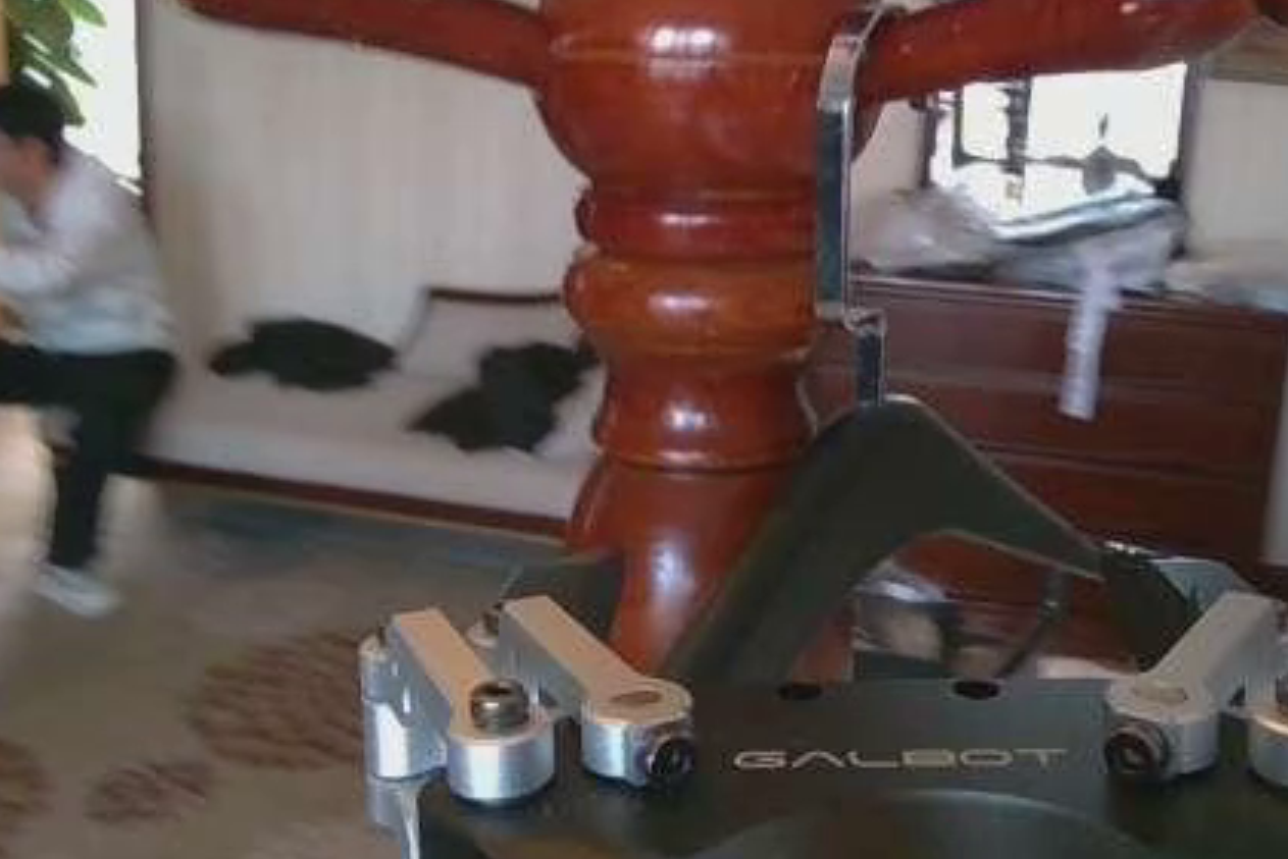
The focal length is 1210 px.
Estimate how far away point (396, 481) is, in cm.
294.3
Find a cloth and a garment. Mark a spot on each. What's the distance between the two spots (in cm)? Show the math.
Cloth: at (298, 353), depth ≈ 349.8 cm
Garment: at (74, 267), depth ≈ 281.4 cm
Gap across the image ≈ 33.8 cm
Depth gap = 349.8 - 281.4 = 68.4 cm
Straight-line distance = sqrt(gap across the image^2 + depth gap^2) = sqrt(33.8^2 + 68.4^2) = 76.3 cm
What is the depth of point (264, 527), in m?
3.36
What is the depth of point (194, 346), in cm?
379.7
